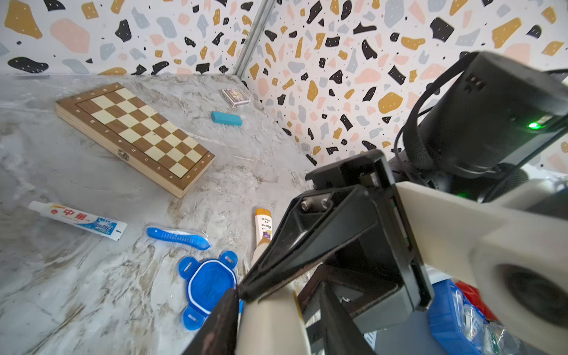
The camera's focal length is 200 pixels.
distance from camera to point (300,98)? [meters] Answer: I'd estimate 0.727 meters.
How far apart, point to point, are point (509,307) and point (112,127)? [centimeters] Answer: I get 49.9 centimeters.
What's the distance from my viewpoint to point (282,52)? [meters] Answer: Looks like 0.693 meters.
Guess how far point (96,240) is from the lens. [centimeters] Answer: I'd estimate 29.2 centimeters.
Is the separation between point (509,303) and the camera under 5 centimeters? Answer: no
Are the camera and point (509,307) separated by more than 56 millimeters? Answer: yes
